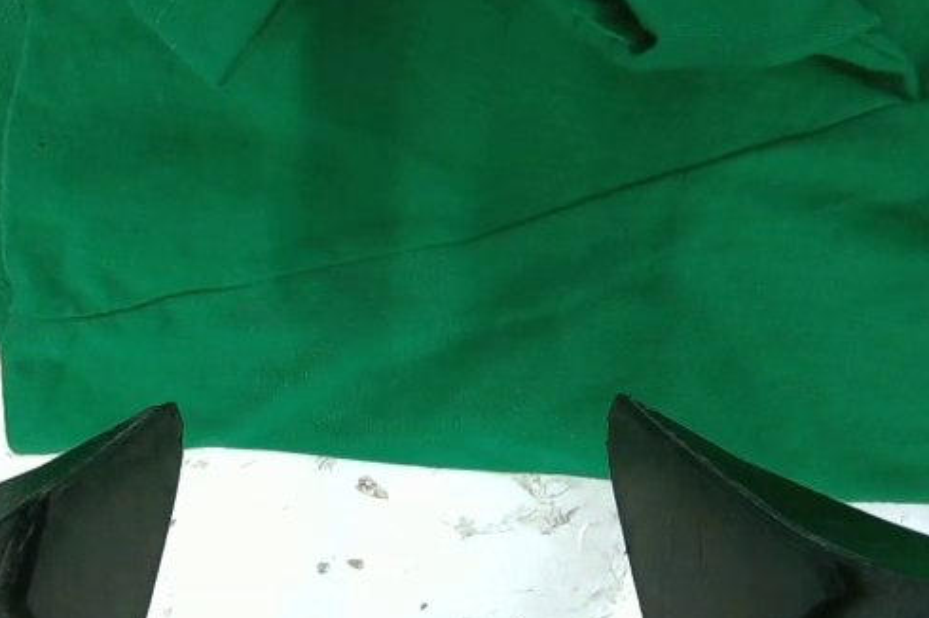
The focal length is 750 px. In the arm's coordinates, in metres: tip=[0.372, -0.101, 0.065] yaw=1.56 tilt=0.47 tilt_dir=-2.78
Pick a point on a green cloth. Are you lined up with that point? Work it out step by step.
Green cloth: at (402, 165)
Where the gripper would land: (427, 320)
Error right in the image ≈ -0.006 m
Error up in the image ≈ 0.041 m
Image right, in the arm's axes = (cos(yaw), sin(yaw)) = (cos(1.56), sin(1.56)) = (0.011, 1.000)
Image up, in the arm's axes = (-sin(yaw), cos(yaw)) = (-1.000, 0.011)
Move = error right * image right + error up * image up = -0.006 * (0.011, 1.000) + 0.041 * (-1.000, 0.011) = (-0.041, -0.006) m
New position = tip + move = (0.372, -0.101) + (-0.041, -0.006) = (0.331, -0.107) m
Distance to move = sqrt((-0.041)^2 + (-0.006)^2) = 0.041 m
Lined up (within 0.02 m)? 0.041 >= 0.02, so no
